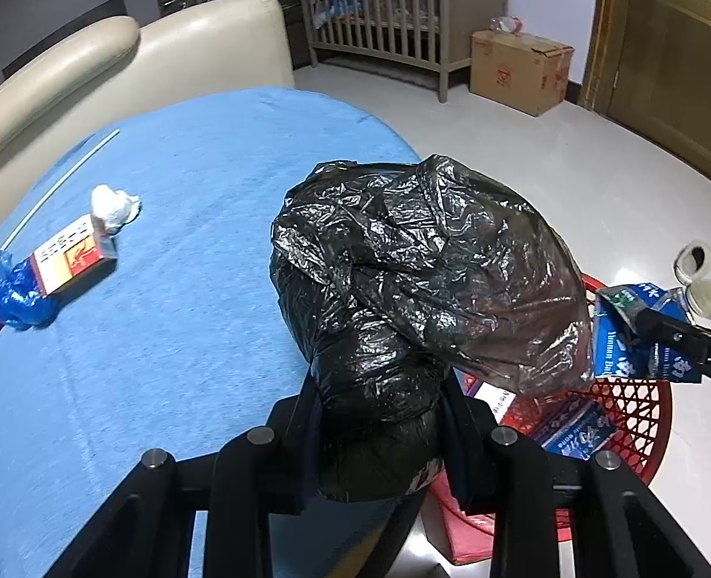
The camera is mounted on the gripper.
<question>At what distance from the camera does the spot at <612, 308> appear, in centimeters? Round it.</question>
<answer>Around 19cm</answer>
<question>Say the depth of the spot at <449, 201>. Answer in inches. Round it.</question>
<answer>Around 4in</answer>
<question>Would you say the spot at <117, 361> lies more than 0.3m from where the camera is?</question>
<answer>No</answer>
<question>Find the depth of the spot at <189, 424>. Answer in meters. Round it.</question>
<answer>Around 0.19m</answer>
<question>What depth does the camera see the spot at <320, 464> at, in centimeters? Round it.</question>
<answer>Around 9cm</answer>
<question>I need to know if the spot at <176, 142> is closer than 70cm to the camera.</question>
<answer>Yes</answer>
